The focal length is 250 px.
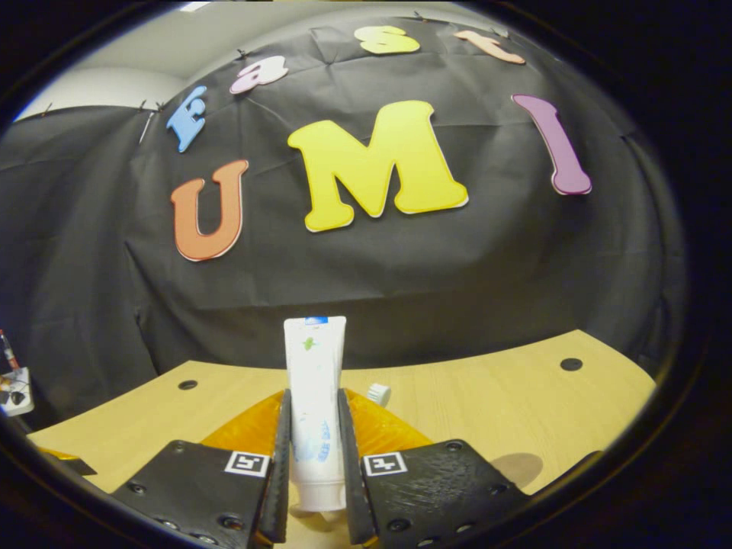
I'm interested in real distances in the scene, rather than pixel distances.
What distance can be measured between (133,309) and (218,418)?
69.0cm

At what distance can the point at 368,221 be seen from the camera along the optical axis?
1.654ft

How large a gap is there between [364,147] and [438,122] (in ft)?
0.619

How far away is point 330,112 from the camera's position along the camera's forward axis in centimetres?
49.4

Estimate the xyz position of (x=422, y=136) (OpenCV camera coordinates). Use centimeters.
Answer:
(14.0, -34.0, 45.1)

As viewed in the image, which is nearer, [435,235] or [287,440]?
[287,440]

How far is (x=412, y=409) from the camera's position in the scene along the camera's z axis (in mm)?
344

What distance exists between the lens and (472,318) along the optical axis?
1.579 ft

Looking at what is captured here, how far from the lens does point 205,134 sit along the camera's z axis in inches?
22.85

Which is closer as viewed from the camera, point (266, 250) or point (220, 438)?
point (220, 438)

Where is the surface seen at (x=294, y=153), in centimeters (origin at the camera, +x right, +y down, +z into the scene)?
(-16.3, -34.5, 52.8)

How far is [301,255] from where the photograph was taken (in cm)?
53.9

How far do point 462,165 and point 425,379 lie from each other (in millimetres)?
493

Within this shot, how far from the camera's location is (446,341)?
19.73 inches

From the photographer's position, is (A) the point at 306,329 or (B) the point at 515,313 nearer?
(A) the point at 306,329

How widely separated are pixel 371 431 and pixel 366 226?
461 mm

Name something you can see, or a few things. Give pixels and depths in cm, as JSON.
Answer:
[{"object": "toothpaste", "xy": [313, 396], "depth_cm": 11.5}]

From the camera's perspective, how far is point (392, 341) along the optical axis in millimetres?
519
